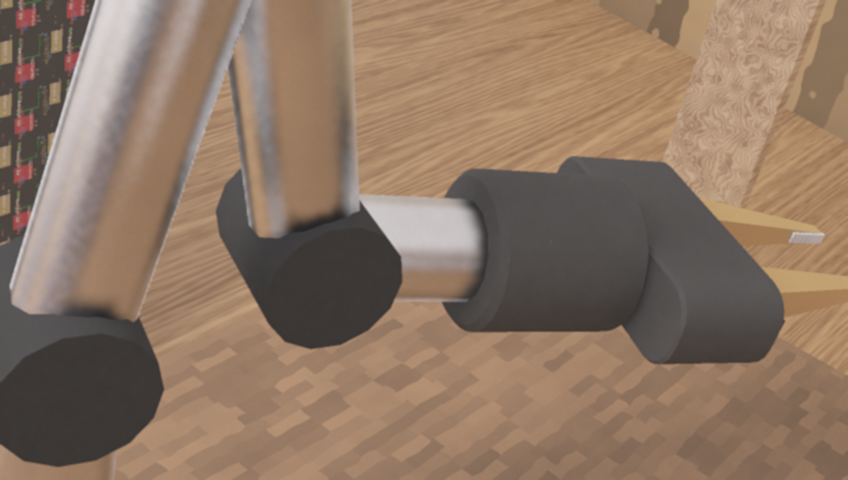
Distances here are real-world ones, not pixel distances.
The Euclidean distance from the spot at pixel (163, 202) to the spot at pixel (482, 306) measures 158 mm.
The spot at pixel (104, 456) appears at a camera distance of 431 mm.
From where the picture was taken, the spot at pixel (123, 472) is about 603 mm away.
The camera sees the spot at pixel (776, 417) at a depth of 748 mm.
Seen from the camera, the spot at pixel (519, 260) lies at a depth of 477 mm.
